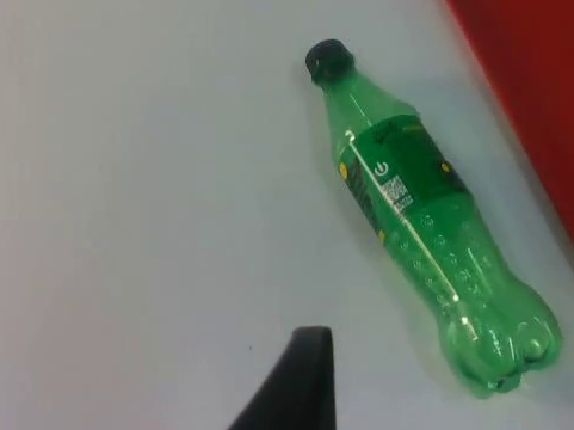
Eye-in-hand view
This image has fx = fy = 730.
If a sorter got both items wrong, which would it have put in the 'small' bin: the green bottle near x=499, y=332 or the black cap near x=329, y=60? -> The green bottle.
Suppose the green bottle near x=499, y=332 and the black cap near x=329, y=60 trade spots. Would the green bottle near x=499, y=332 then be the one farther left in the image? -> Yes.
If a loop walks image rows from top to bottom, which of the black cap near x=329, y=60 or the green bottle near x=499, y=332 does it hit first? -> The black cap.
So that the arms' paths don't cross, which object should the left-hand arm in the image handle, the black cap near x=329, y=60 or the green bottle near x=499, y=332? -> The black cap.
